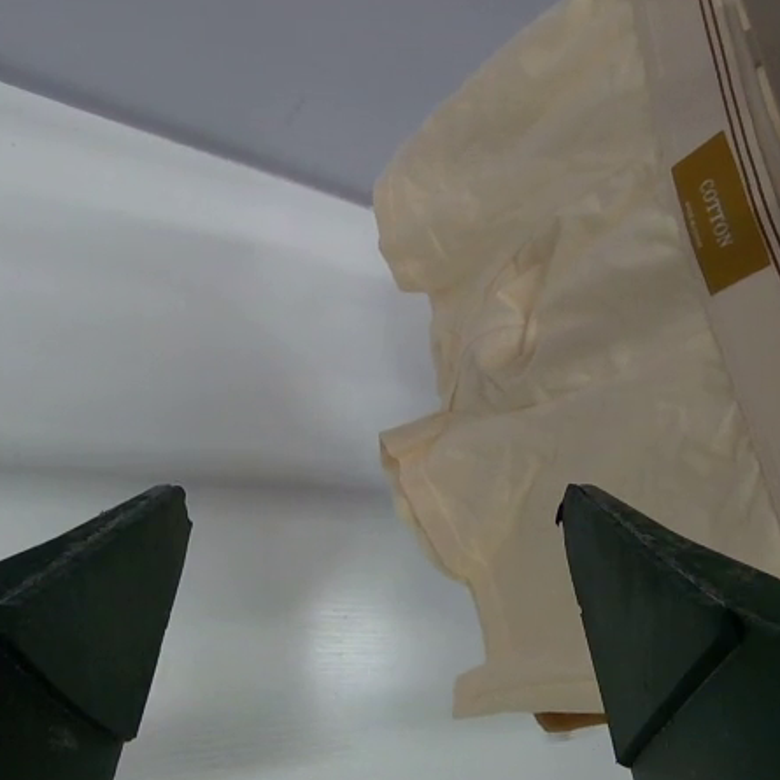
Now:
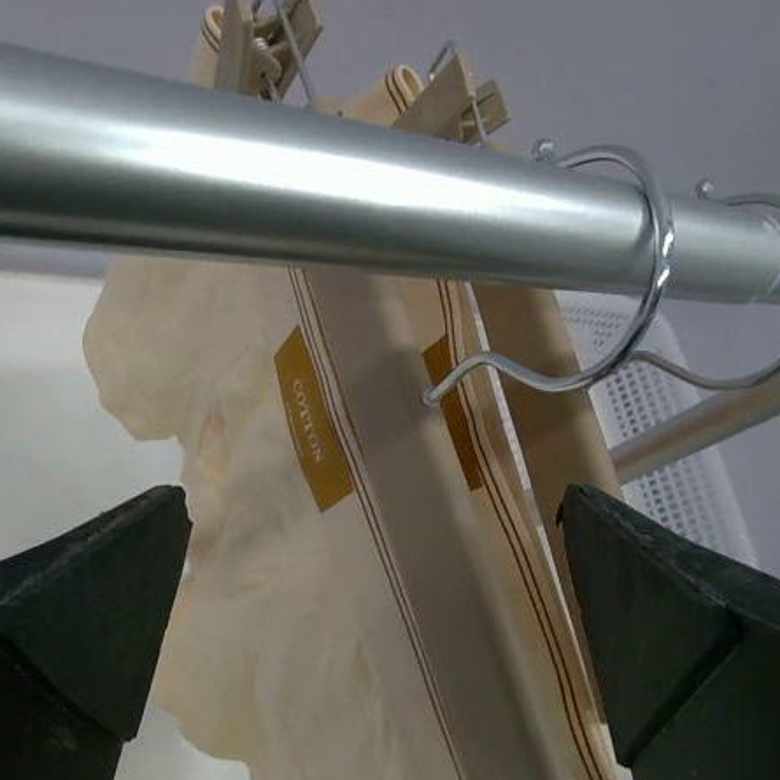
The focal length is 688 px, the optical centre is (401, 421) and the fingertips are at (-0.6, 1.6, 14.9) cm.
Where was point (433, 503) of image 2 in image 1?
out of view
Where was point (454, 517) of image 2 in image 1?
out of view
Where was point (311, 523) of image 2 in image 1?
[683, 312]
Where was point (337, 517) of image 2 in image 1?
[735, 295]
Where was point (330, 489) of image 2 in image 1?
[734, 269]
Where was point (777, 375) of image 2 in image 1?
out of view
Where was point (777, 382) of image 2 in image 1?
out of view
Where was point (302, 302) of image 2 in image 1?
[734, 108]
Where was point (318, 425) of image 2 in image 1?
[732, 214]
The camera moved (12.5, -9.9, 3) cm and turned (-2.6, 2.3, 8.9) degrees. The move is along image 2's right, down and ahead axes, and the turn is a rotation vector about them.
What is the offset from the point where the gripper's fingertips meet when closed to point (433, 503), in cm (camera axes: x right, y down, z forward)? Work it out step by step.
Match in image 1: out of view, so can't triangulate
Depth ≈ 17.0 cm
Right of the camera = (x - centre x) · depth / focal length = (433 - 401) · 17.0 / 688 = 0.8 cm
Down from the camera = (y - centre y) · depth / focal length = (503 - 421) · 17.0 / 688 = 2.0 cm
From the fingertips = (right, down, depth) - fingertips = (0.8, 2.0, 17.0) - (-0.6, 1.6, 14.9) = (1.4, 0.4, 2.1) cm
Would the fingertips close on that exact spot? no
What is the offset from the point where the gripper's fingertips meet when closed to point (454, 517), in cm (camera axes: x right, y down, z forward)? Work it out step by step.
Match in image 1: out of view, so can't triangulate
Depth ≈ 16.6 cm
Right of the camera = (x - centre x) · depth / focal length = (454 - 401) · 16.6 / 688 = 1.3 cm
Down from the camera = (y - centre y) · depth / focal length = (517 - 421) · 16.6 / 688 = 2.3 cm
From the fingertips = (right, down, depth) - fingertips = (1.3, 2.3, 16.6) - (-0.6, 1.6, 14.9) = (1.9, 0.7, 1.7) cm
Would the fingertips close on that exact spot? maybe
